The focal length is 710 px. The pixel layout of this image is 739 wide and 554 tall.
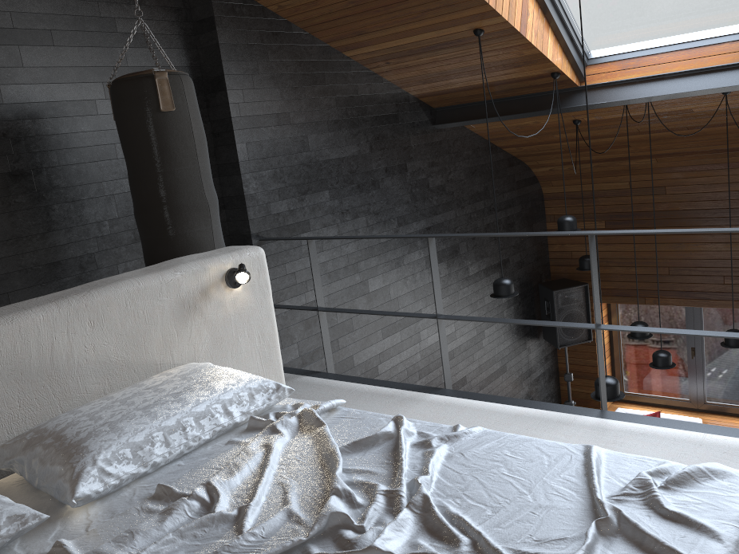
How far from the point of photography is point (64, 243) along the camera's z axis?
3.93 meters

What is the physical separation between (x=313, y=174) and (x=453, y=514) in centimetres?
389

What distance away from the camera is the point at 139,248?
170 inches

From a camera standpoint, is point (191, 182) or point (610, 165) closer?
point (191, 182)

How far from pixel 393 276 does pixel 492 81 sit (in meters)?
1.80

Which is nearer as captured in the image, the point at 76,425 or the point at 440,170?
the point at 76,425

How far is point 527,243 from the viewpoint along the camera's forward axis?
8051 mm

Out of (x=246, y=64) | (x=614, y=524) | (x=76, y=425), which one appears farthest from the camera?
(x=246, y=64)

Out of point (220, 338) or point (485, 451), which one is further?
point (220, 338)

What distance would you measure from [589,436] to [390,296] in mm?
2909

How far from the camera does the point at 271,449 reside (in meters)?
2.07

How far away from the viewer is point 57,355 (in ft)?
7.65

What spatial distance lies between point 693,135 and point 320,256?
148 inches

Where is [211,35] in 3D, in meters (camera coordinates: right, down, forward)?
(-1.02, -1.55, 4.55)

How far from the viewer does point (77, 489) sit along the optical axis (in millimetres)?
1869

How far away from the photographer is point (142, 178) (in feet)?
11.6

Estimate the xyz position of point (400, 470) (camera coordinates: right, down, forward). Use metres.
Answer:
(0.08, 0.50, 1.82)

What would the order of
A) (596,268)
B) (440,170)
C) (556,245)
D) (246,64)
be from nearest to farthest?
(596,268)
(246,64)
(440,170)
(556,245)

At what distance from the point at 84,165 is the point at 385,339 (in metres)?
2.86

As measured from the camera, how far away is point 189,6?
4.59 m

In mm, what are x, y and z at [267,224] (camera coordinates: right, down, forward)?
(-701, -363, 4886)

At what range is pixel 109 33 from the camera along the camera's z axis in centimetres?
413

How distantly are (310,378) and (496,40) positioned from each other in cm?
268
